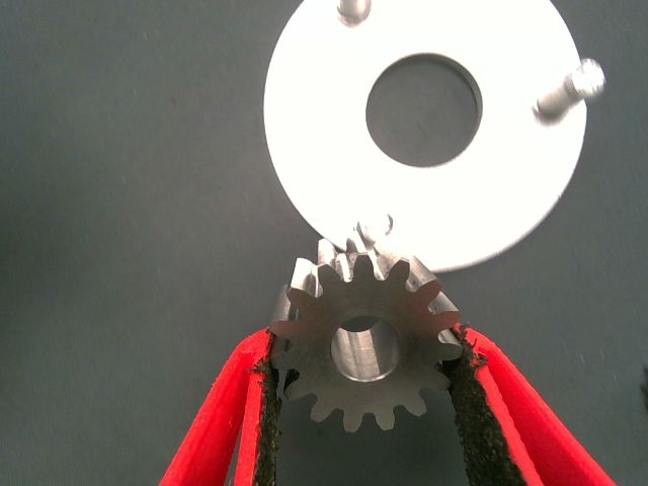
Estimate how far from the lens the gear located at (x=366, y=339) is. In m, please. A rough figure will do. 0.10m.
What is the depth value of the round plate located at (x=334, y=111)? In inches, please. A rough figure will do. 7in.
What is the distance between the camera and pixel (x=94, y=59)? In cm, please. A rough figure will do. 18cm.
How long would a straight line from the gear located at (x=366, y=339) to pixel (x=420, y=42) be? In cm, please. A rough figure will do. 13cm.
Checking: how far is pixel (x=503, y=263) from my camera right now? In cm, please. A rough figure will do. 18cm.
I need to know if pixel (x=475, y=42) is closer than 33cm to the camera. Yes.
